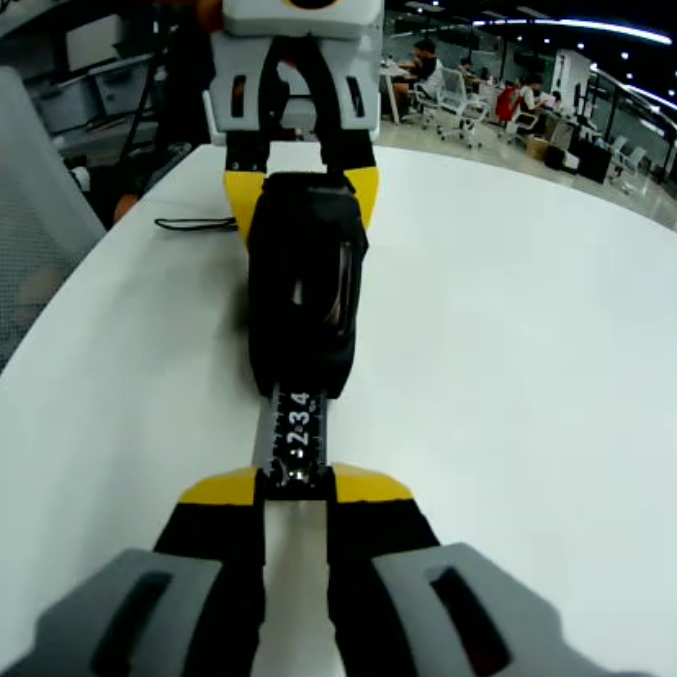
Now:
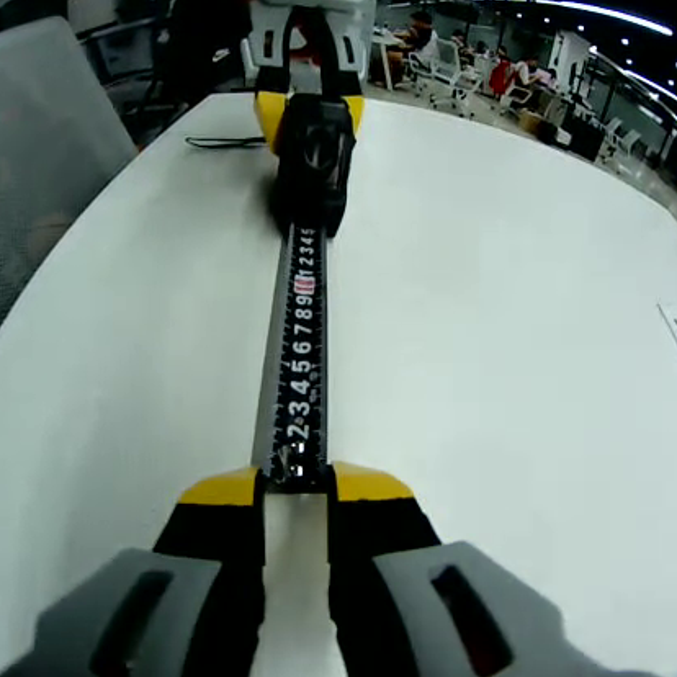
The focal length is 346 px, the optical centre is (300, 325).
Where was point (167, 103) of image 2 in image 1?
[165, 146]
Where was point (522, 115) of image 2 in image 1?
[529, 142]
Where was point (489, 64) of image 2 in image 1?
[494, 91]
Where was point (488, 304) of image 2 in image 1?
[535, 480]
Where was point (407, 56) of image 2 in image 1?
[413, 87]
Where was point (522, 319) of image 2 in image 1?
[573, 490]
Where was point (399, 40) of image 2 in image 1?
[404, 70]
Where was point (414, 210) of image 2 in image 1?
[445, 327]
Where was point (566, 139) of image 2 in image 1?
[574, 163]
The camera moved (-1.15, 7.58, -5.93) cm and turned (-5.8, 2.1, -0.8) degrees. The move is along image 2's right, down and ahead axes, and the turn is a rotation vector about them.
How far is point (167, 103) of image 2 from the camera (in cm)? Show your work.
Match in image 1: (165, 146)
Lens distortion: too large to triangulate
Depth by eye ≈ 113.4 cm
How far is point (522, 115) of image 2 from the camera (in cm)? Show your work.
Match in image 1: (529, 142)
Lens distortion: too large to triangulate
Depth by eye ≈ 293.5 cm
